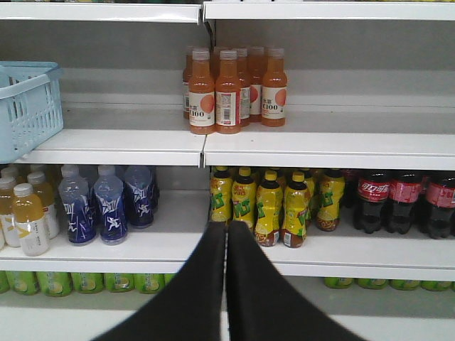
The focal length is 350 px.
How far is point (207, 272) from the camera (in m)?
0.084
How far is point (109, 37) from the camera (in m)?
1.031
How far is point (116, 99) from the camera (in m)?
1.097
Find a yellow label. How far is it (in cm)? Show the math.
Location: (244, 192)
Endpoints: (233, 205), (254, 206)
Size in the image = √((254 − 233)² + (206 − 205)²) = 21 px
True size ≈ 5.7 cm
Distance from the camera = focal length × true size ÷ size in the image = 350 × 5.7 ÷ 21 = 95.0 cm
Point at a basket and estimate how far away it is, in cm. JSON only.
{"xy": [30, 104], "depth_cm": 74.0}
